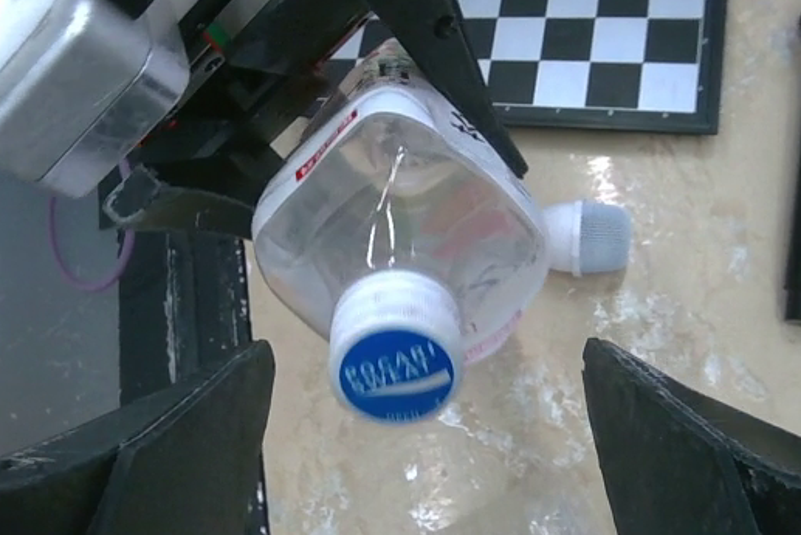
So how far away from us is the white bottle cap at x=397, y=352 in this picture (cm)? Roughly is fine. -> Maybe 13 cm.
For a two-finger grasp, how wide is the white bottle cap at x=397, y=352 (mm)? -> Approximately 27 mm.
